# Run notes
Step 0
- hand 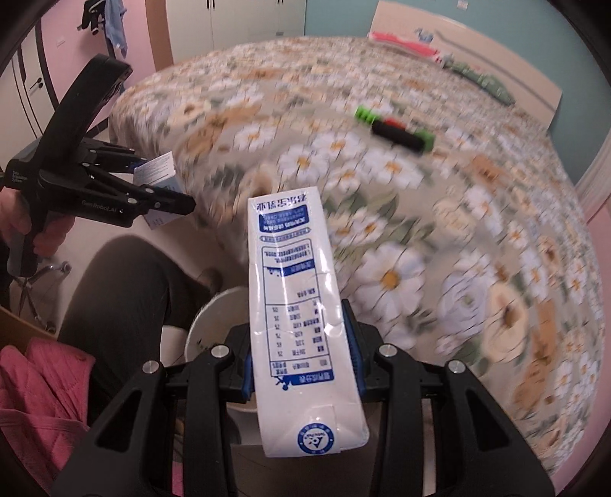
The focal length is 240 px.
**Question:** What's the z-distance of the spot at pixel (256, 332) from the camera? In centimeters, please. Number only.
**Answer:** 8.4

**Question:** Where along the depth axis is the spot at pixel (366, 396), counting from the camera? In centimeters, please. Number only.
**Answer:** 6.7

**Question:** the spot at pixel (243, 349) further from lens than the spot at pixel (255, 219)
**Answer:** No

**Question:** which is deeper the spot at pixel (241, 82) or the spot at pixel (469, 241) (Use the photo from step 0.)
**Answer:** spot at pixel (241, 82)

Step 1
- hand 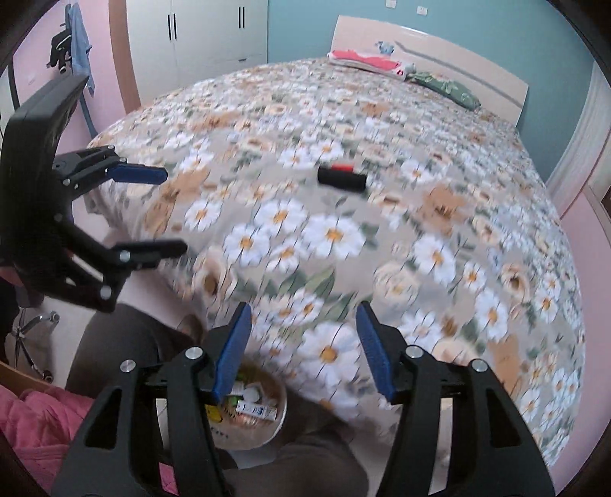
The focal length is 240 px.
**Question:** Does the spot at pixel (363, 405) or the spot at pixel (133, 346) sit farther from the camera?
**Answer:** spot at pixel (133, 346)

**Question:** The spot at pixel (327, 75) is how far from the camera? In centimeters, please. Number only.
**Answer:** 107.7

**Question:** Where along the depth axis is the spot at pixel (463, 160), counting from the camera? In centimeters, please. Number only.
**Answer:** 53.6

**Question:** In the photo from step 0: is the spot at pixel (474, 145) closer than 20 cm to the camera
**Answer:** No

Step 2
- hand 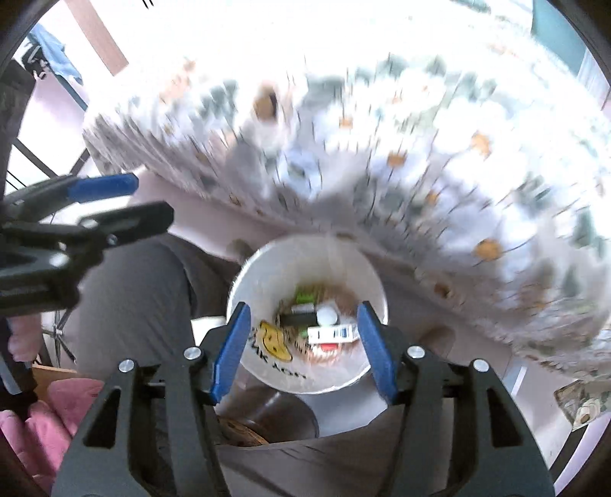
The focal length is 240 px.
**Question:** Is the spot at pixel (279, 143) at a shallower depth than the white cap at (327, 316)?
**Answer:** Yes

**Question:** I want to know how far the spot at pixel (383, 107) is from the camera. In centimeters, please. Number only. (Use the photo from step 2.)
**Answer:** 14.9

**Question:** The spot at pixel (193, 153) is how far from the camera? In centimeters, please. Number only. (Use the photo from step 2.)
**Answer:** 27.6

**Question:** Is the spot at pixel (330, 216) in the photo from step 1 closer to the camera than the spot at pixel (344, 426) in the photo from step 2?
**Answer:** Yes

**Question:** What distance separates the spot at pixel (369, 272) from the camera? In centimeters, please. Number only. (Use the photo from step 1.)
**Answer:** 27.9

